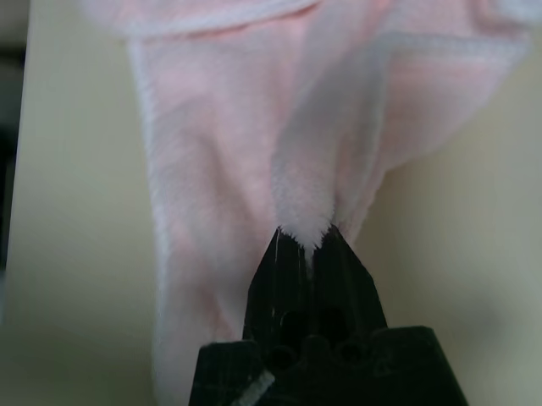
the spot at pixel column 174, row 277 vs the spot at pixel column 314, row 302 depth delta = 0.047 m
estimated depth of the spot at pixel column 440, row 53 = 0.143 m
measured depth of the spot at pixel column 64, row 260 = 0.143 m
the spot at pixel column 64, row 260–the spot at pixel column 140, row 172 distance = 0.050 m
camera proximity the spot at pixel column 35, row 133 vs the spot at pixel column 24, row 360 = The spot at pixel column 24, row 360
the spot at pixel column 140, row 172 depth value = 0.155 m
